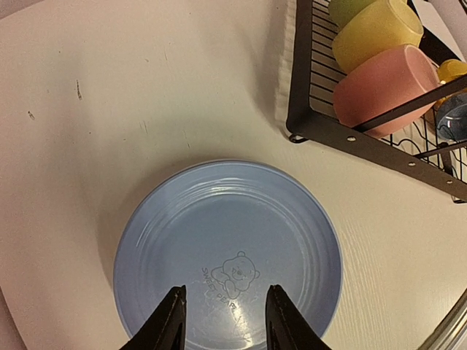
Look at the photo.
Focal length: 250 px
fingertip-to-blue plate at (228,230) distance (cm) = 11.8
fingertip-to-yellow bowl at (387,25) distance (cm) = 27.9
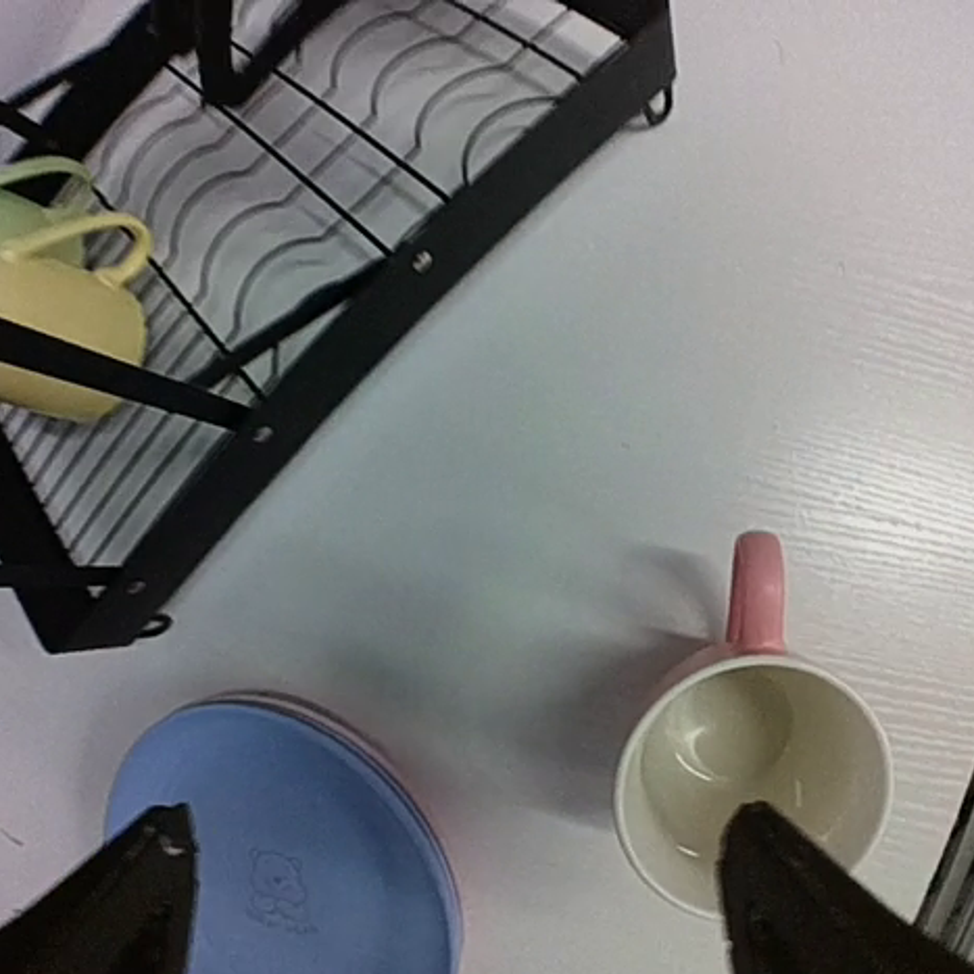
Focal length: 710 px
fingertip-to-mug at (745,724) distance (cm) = 20.8
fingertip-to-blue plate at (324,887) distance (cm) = 24.8
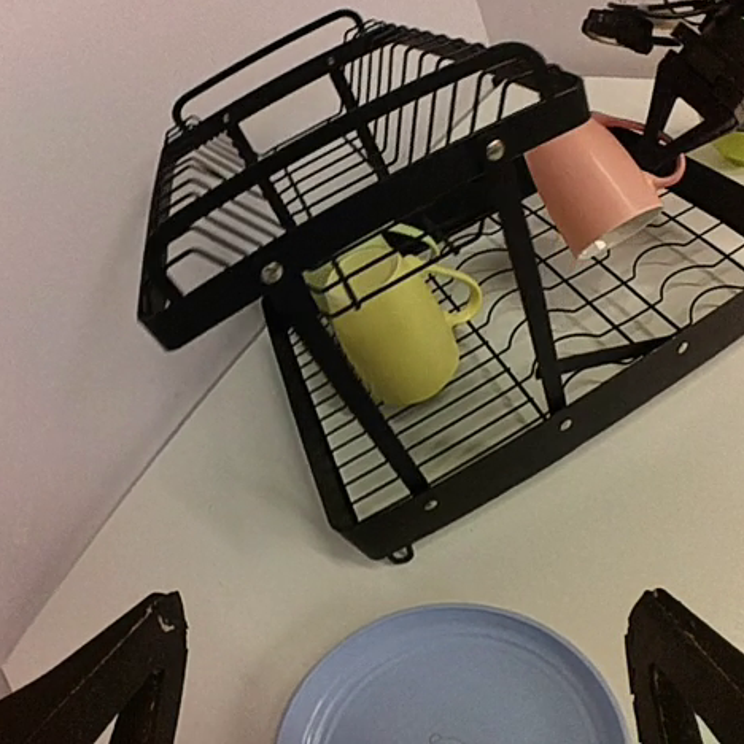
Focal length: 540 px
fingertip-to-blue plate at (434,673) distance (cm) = 22.9
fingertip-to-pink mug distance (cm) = 33.7
